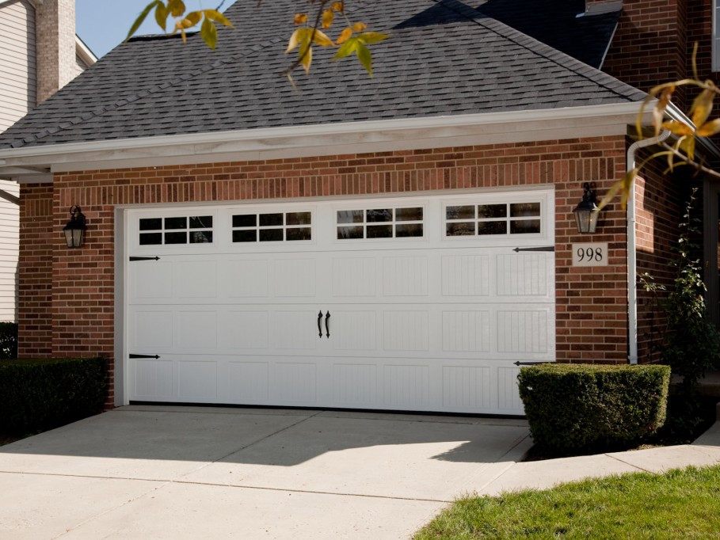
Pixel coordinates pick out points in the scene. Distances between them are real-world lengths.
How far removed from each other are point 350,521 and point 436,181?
4549mm

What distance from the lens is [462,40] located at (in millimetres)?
10759

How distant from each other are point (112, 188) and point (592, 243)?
222 inches

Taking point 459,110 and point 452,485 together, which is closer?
point 452,485

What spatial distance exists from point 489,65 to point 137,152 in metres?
4.16

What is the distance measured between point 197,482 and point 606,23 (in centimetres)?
800

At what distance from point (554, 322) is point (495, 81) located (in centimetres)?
267

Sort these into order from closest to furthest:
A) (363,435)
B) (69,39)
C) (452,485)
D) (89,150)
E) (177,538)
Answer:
(177,538), (452,485), (363,435), (89,150), (69,39)

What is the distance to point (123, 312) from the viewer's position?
35.2 feet

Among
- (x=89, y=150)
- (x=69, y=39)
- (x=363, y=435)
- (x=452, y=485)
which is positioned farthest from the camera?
(x=69, y=39)

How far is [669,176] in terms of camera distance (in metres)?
10.9

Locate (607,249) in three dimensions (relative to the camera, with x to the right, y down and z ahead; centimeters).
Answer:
(246, -20, 880)

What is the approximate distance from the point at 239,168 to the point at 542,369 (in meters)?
4.37

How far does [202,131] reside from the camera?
32.9 feet

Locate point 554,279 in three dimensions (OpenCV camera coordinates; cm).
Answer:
(200, 9, 913)

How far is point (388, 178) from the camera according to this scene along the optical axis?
9.65 meters

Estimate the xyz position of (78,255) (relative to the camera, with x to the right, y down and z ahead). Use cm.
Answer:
(-342, -18, 1074)

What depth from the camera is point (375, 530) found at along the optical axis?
18.4 ft

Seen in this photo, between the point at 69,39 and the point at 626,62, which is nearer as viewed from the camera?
the point at 626,62

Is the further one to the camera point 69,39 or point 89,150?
point 69,39

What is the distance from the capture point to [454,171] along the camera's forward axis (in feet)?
30.9

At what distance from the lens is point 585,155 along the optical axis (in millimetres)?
8890

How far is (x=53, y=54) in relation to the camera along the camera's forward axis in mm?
20952
